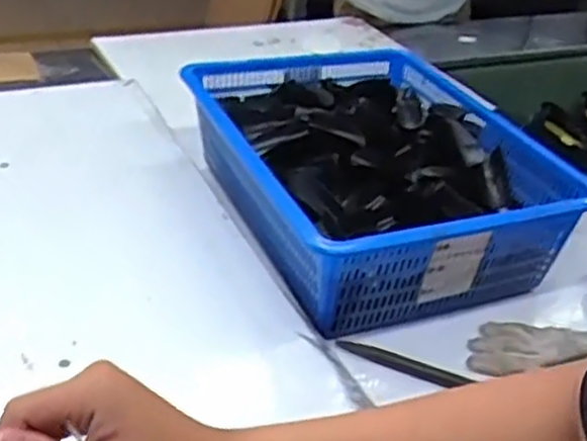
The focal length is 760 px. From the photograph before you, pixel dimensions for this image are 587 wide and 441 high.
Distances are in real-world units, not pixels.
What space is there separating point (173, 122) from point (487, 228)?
55.4cm

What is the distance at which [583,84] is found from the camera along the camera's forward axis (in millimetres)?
1893

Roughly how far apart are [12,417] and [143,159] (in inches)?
27.17

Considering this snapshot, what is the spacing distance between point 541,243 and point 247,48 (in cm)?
83.3

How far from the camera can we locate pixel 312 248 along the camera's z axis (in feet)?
2.402

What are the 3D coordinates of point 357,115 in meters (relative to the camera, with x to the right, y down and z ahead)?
(0.079, -0.131, 0.954)

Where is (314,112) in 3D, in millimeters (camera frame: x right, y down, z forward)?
(26, -133, 948)

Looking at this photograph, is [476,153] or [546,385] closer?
[546,385]

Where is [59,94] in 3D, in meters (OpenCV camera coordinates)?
(-0.359, -0.193, 1.169)

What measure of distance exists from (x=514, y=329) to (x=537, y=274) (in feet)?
0.315

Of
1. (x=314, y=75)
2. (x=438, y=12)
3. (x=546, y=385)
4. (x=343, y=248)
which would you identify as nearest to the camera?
(x=546, y=385)

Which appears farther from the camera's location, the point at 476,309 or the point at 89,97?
the point at 89,97

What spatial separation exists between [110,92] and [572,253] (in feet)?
2.449

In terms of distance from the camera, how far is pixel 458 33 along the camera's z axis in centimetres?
195.7

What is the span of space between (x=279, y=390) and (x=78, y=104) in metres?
0.582

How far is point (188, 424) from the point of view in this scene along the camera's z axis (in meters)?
0.464

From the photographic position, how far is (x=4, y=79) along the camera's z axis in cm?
129.3

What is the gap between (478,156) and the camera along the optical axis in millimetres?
973

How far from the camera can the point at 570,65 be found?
71.77 inches

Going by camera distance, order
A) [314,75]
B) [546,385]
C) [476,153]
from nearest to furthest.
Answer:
[546,385] → [476,153] → [314,75]

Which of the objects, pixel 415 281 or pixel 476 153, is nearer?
pixel 415 281

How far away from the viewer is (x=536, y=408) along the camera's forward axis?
0.429m

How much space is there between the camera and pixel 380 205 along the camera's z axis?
2.879 feet
